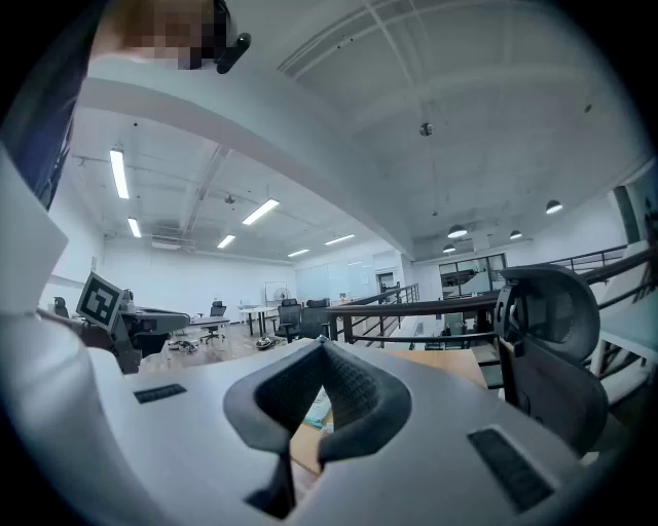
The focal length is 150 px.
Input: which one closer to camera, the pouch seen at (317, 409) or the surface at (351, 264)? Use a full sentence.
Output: Between the pouch seen at (317, 409) and the surface at (351, 264), the lens is nearest to the pouch seen at (317, 409).
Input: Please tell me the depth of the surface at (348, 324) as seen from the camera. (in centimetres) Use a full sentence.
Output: The camera is separated from the surface at (348, 324) by 116.7 cm.
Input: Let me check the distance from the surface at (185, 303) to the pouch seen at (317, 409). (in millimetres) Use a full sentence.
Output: The direct distance between the surface at (185, 303) and the pouch seen at (317, 409) works out to 5334 mm.
